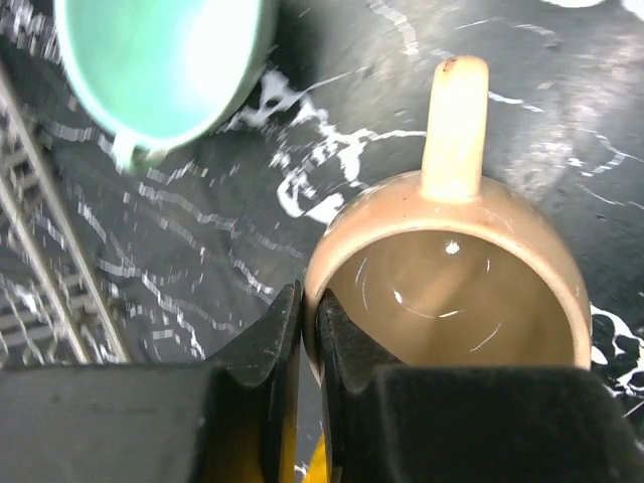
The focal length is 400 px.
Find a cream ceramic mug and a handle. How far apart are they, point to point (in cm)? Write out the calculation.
Cream ceramic mug: pixel (441, 264), depth: about 16.9 cm
Handle: pixel (453, 156), depth: about 11.5 cm
Offset across the image: about 3.7 cm
Depth offset = 16.9 - 11.5 = 5.4 cm
Total distance = sqrt(offset across the image^2 + depth offset^2) = sqrt(3.7^2 + 5.4^2) = 6.5 cm
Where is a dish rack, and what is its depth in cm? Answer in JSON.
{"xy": [58, 317], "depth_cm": 28.3}
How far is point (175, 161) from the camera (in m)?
0.23
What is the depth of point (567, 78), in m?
0.17
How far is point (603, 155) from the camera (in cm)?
16.9
